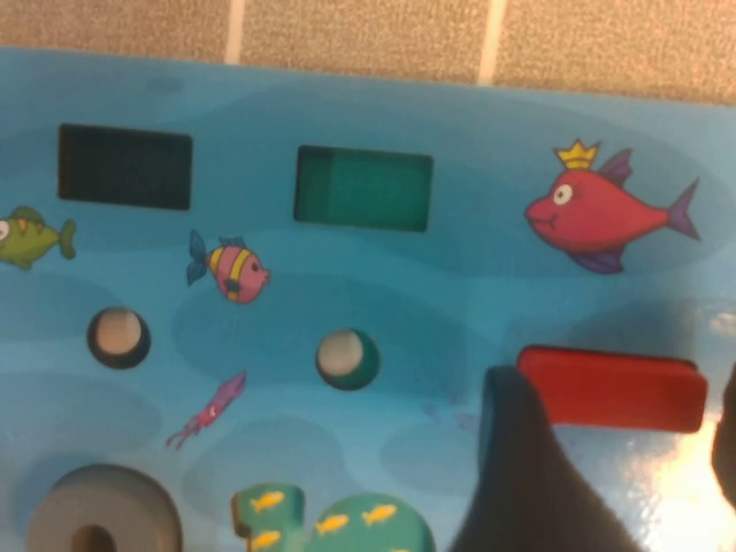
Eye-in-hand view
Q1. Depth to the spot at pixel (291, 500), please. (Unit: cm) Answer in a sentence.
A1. The depth of the spot at pixel (291, 500) is 14.3 cm.

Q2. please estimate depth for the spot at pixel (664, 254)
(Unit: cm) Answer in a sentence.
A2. The camera sees the spot at pixel (664, 254) at a depth of 13.1 cm.

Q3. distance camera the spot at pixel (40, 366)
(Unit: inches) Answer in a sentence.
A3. The depth of the spot at pixel (40, 366) is 5.5 in.

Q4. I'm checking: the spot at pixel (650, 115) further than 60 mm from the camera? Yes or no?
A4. yes

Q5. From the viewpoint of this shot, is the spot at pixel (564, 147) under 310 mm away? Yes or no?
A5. yes

